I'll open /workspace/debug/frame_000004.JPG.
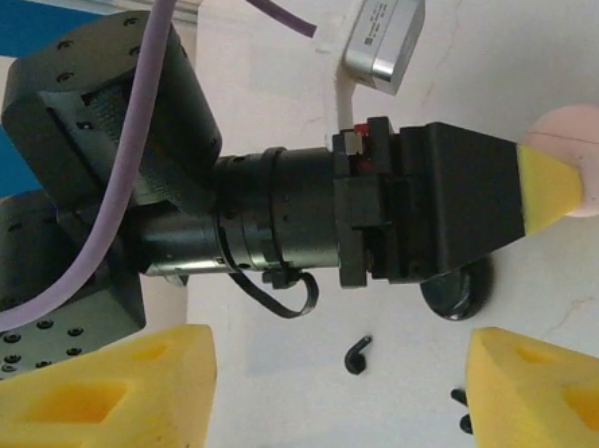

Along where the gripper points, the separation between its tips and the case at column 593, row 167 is 134 millimeters.
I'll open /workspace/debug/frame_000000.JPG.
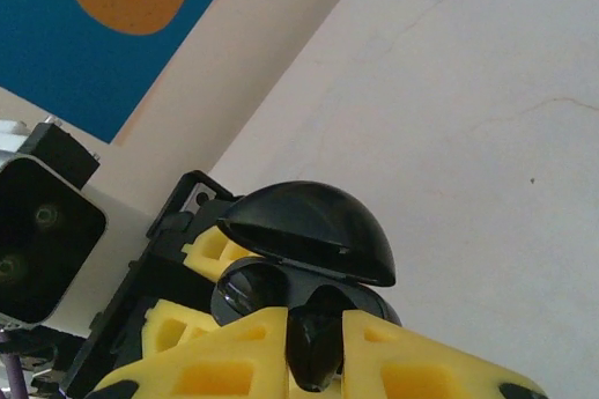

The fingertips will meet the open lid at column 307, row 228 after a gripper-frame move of 2 millimeters left, 16 millimeters up and 15 millimeters forward.
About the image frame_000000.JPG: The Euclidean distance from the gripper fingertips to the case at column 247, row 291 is 22 millimeters.
